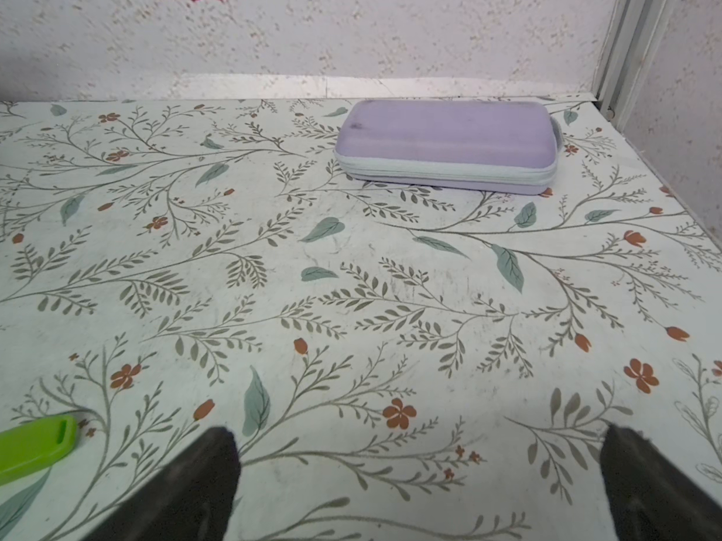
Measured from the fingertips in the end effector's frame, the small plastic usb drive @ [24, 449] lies 6.7 inches to the left, 2.6 inches down and 1.9 inches forward.
